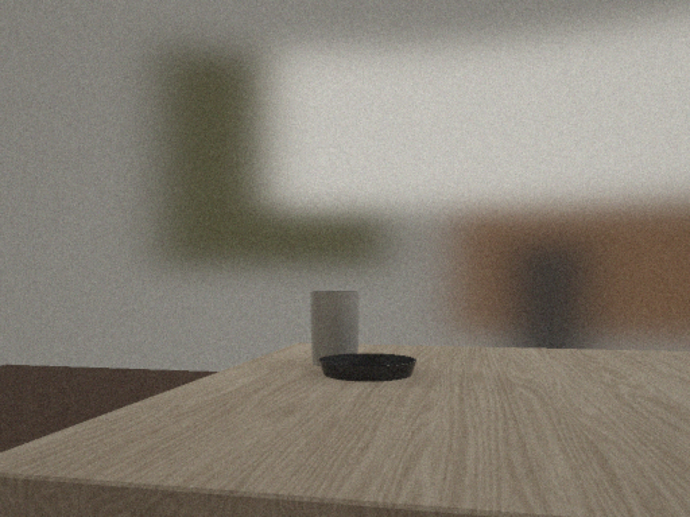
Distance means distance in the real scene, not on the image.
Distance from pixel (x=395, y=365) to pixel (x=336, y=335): 127 millimetres
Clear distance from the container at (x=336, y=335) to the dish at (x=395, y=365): 7 millimetres
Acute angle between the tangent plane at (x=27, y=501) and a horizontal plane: 90 deg
